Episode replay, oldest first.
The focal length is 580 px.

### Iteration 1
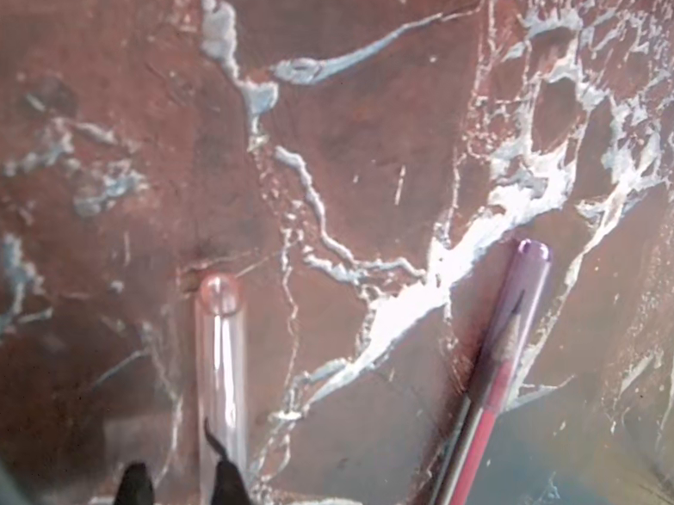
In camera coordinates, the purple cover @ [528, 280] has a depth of 7 inches.
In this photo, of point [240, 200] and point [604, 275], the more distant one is point [604, 275].

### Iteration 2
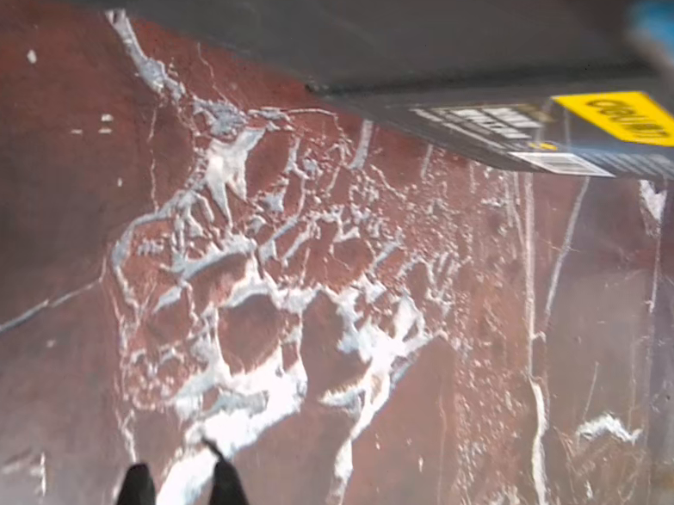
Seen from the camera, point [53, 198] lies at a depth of 5 inches.
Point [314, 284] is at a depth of 7 inches.
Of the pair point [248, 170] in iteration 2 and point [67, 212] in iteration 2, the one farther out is point [248, 170] in iteration 2.
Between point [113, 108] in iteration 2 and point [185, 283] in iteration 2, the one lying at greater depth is point [185, 283] in iteration 2.
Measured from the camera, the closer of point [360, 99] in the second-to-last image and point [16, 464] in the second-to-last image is point [16, 464] in the second-to-last image.
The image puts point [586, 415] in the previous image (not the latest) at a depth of 11 inches.
